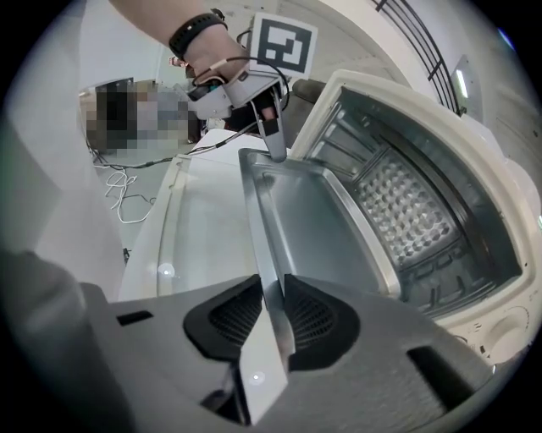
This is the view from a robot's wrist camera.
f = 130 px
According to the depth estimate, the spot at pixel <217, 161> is 26 centimeters from the camera.
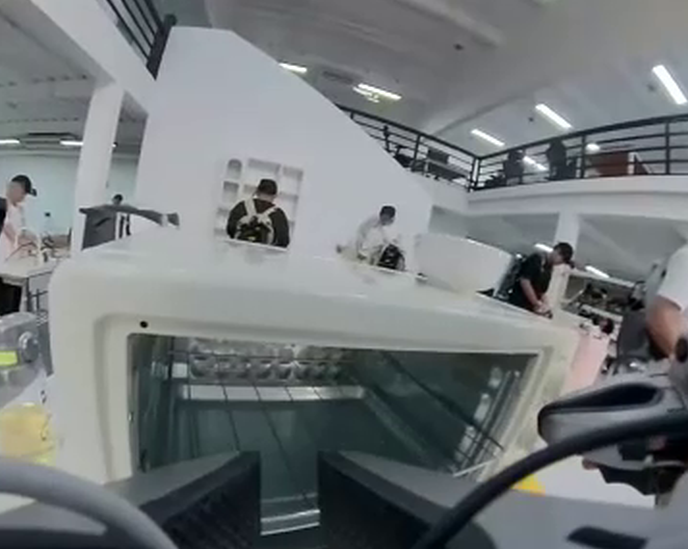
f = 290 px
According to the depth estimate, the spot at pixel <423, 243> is 30 centimeters from the camera.
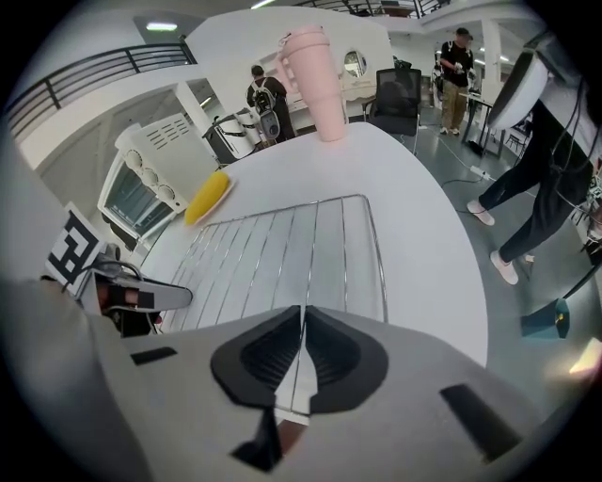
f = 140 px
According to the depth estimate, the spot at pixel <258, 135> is 272 centimeters from the camera.
